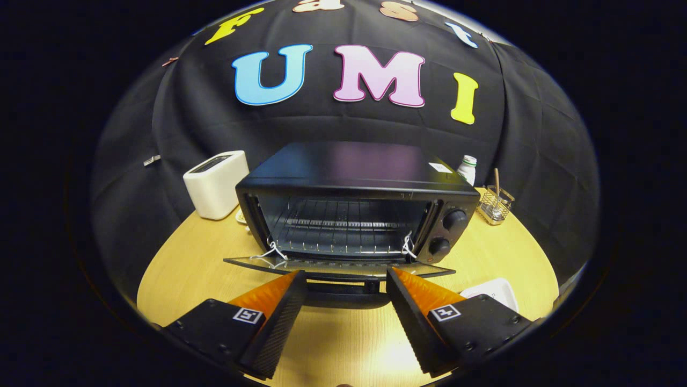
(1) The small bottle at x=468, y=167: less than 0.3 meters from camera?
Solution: Nope
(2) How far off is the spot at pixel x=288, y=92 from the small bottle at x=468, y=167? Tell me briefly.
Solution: Straight line: 0.644 meters.
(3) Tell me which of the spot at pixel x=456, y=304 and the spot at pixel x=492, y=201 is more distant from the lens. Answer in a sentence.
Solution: The farther one is the spot at pixel x=492, y=201.
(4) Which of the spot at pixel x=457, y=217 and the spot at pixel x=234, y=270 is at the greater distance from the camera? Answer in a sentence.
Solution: That would be the spot at pixel x=234, y=270.
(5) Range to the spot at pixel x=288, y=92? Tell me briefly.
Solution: Around 0.495 meters.
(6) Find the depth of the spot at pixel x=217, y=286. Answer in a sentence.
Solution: I'd estimate 0.232 meters.
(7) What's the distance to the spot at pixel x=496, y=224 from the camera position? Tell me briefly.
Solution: Roughly 0.399 meters.
